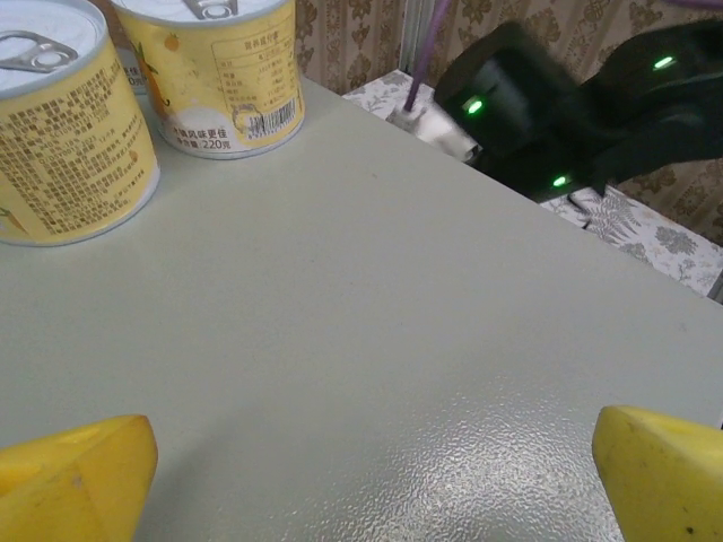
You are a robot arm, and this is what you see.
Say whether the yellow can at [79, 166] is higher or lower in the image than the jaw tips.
In the image, the yellow can at [79, 166] appears higher than the jaw tips.
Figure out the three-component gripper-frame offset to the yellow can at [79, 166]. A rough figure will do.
10 cm left, 4 cm up and 8 cm forward to reach the yellow can at [79, 166].
